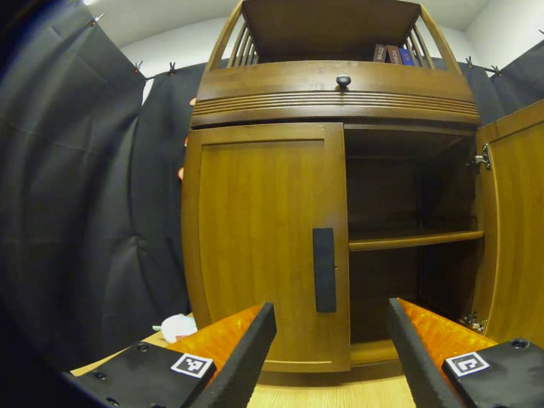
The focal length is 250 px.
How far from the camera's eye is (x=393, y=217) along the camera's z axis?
2.251 ft

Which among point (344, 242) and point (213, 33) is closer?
point (344, 242)

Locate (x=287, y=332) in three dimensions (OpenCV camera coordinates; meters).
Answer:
(0.012, 0.249, 0.360)

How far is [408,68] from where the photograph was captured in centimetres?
34.5

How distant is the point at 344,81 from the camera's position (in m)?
0.346

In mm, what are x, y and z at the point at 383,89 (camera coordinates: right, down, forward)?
(187, -233, 350)

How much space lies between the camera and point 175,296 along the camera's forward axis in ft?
3.511

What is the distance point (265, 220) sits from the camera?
1.216 feet

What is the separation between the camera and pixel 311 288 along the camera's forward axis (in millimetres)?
353

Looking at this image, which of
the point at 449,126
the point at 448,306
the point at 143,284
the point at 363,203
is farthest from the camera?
the point at 143,284

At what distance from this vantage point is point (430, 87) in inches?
13.03

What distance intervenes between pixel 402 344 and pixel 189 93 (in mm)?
1313

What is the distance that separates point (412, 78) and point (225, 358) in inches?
20.29

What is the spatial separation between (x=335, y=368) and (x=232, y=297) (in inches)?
9.86

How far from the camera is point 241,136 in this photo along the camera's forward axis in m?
0.384

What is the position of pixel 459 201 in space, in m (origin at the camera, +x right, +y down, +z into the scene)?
(0.403, -0.003, 0.408)

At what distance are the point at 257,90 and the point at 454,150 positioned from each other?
444 millimetres

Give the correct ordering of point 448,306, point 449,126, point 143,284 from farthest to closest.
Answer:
point 143,284
point 448,306
point 449,126

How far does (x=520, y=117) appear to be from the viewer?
0.601ft

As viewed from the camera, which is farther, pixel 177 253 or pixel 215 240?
pixel 177 253

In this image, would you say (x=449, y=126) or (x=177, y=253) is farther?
(x=177, y=253)

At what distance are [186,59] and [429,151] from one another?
4.693 ft

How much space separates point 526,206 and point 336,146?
318 millimetres
